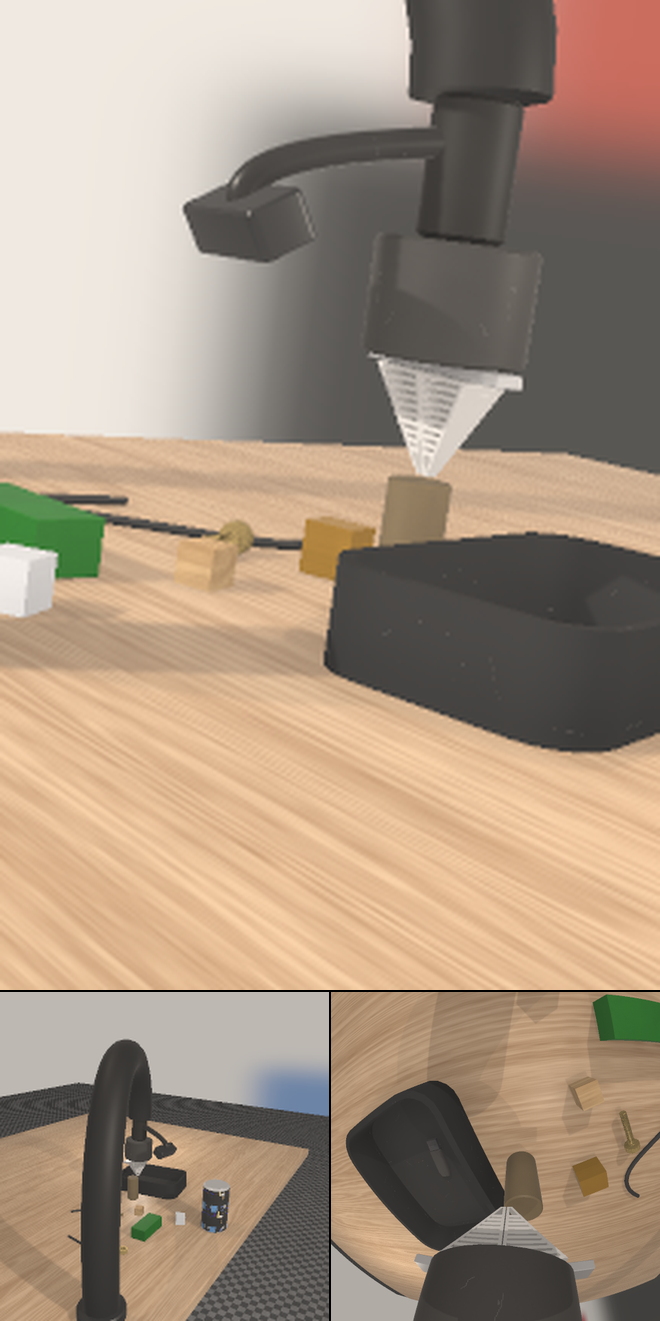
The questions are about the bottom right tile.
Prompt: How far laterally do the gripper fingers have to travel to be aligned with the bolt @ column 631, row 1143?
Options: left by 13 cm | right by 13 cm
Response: right by 13 cm

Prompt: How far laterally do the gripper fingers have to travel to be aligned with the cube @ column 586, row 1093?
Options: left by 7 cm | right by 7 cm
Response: right by 7 cm

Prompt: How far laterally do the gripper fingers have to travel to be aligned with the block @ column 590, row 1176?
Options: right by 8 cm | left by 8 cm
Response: right by 8 cm

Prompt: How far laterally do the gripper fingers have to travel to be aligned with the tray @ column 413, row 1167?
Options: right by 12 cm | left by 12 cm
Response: left by 12 cm

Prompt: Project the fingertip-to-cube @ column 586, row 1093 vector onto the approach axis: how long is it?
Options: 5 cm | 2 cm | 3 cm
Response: 5 cm

